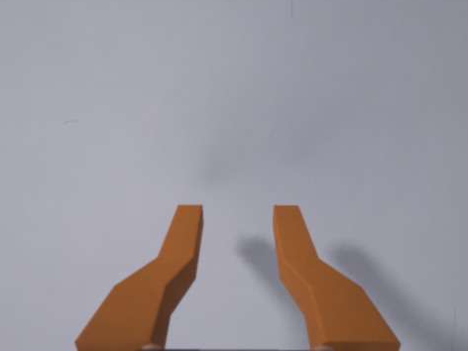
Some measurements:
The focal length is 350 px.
Laterally, the point at (12, 164) lies away from the gripper tips by 8.9 centimetres to the left.
Laterally, the point at (267, 29) lies away from the gripper tips by 1.2 centimetres to the right.
Laterally, the point at (461, 84) lies away from the gripper tips by 10.5 centimetres to the right.
In the wrist camera image, the vertical offset of the point at (267, 29) from the gripper's pointing line is 5.7 centimetres up.
In the end effector frame, the vertical misalignment between the approach axis and the point at (461, 84) is 3.3 centimetres up.
Looking down the gripper's axis, the fingertips are behind the point at (267, 29) by 5.5 centimetres.
